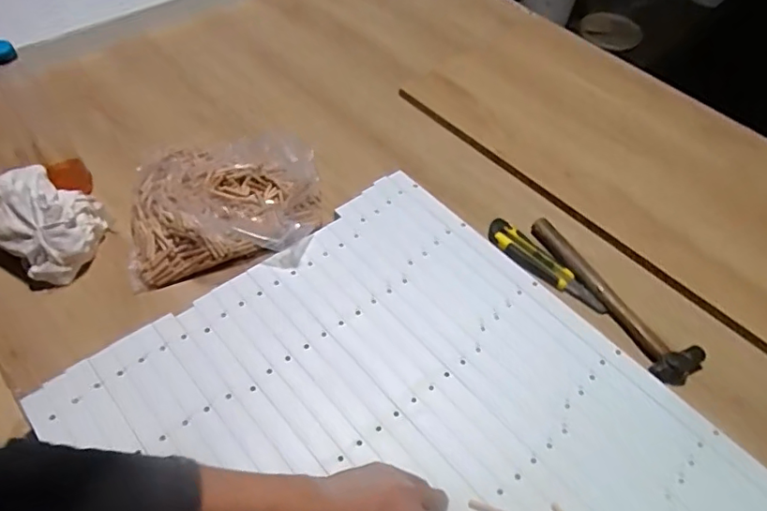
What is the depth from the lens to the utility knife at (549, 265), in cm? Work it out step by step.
Opposite edges: (489, 225), (605, 314)
Actual span across the line of sight ≈ 20.2 cm
Span in pixels = √((605 - 489)² + (314 - 225)²) = 146 px
Focal length ≈ 550 px
Distance = focal length × actual span / span in pixels = 550 × 20.2 / 146 = 76.1 cm
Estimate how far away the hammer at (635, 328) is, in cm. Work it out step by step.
Opposite edges: (531, 229), (700, 370)
Actual span across the line of sight ≈ 29.4 cm
Span in pixels = √((700 - 531)² + (370 - 229)²) = 220 px
Distance = focal length × actual span / span in pixels = 550 × 29.4 / 220 = 73.5 cm
